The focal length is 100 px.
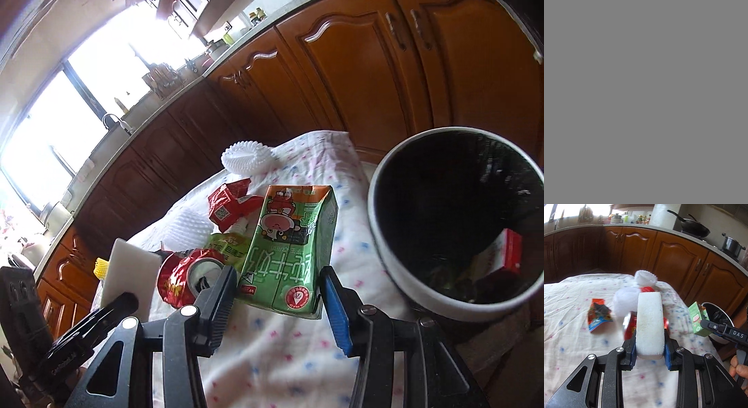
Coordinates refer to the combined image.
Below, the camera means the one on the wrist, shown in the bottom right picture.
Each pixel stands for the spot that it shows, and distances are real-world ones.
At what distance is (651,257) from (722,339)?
2.665 ft

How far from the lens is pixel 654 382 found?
140 millimetres

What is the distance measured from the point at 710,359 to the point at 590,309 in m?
0.230

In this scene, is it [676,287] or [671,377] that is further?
[676,287]

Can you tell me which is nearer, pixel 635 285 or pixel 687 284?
pixel 635 285

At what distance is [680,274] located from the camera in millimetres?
724

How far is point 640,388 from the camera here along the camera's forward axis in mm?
128

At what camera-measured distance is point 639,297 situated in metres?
0.125

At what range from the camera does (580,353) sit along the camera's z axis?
0.145 metres

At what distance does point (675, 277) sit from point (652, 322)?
74.9 cm

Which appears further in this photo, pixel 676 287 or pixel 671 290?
pixel 676 287

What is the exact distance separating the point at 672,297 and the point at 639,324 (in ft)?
0.948

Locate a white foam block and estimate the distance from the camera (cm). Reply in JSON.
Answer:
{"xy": [649, 323], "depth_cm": 10.2}

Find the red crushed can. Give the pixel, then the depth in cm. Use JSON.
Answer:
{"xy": [629, 328], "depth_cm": 16.7}

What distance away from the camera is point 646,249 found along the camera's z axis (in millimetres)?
786

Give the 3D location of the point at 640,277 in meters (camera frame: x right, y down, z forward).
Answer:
(-0.020, -0.106, 0.345)

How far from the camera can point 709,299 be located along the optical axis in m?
0.672

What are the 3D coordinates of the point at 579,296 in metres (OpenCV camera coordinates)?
(-0.212, -0.032, 0.256)

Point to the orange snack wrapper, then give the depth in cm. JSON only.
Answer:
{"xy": [598, 316], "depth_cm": 20.4}

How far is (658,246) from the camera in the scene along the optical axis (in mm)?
708
